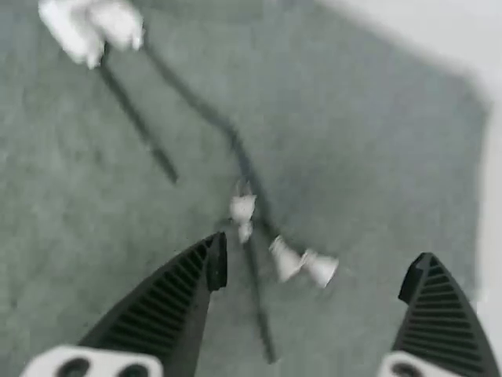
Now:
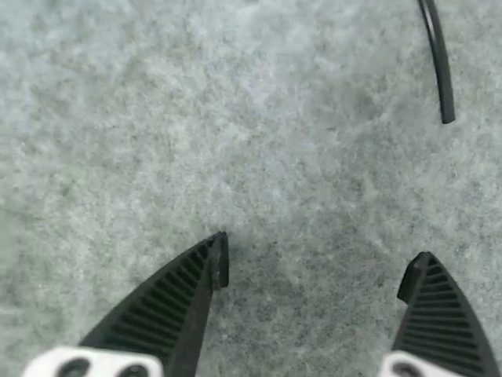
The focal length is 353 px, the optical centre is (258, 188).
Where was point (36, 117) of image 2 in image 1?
out of view
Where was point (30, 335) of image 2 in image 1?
out of view
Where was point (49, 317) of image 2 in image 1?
out of view
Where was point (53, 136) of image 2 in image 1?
out of view
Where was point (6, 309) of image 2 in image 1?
out of view
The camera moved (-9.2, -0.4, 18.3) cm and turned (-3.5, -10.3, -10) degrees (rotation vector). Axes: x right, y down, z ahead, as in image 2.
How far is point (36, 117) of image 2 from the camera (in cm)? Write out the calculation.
Same point in image 1: out of view, so can't triangulate
Depth ~ 11.9 cm
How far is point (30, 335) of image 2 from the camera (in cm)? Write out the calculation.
Same point in image 1: out of view, so can't triangulate
Depth ~ 11.8 cm
